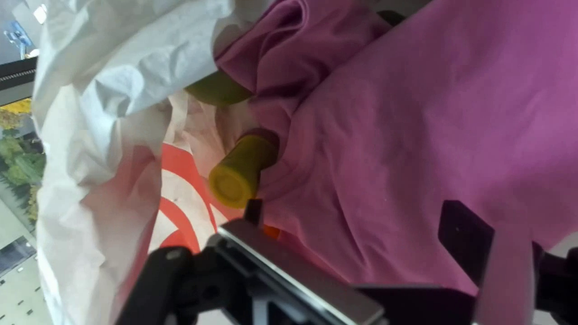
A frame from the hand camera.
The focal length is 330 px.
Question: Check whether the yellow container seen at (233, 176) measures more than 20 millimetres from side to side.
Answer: Yes

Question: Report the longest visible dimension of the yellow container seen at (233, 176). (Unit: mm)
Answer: 62 millimetres

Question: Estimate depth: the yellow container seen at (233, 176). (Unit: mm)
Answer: 245 millimetres

